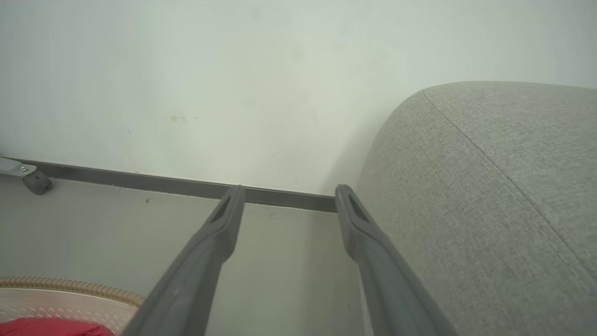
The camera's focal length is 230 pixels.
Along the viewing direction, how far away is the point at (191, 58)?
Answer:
Roughly 38.0 cm.
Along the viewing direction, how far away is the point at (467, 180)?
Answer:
Roughly 15.4 cm.
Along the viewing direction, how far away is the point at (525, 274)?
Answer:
Roughly 10.0 cm.
